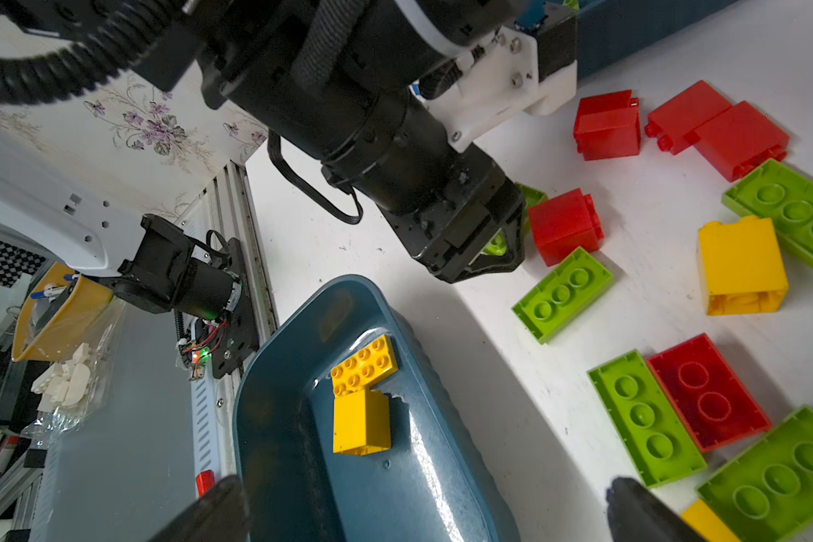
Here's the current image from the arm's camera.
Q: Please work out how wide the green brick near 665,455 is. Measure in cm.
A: 3.1 cm.
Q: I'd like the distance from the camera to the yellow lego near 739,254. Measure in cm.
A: 19.6 cm.
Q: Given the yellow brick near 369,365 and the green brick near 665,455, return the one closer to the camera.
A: The green brick.
